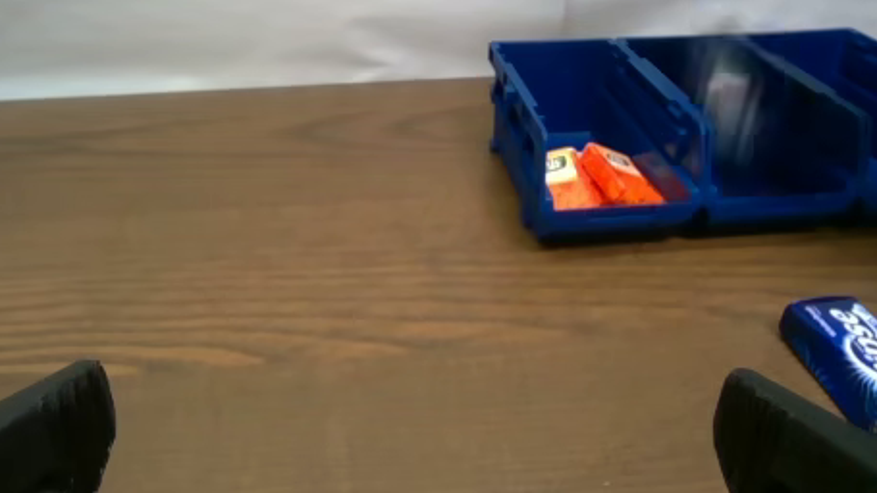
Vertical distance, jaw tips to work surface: 16.6 cm.
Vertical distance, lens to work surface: 24.7 cm.
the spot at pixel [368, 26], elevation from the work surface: 6.3 cm.
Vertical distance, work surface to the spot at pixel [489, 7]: 7.8 cm.
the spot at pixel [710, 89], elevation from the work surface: 4.9 cm.
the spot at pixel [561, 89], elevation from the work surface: 4.9 cm.
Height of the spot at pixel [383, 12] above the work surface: 7.7 cm.
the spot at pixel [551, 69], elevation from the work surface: 6.5 cm.
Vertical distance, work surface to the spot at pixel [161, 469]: 0.0 cm.
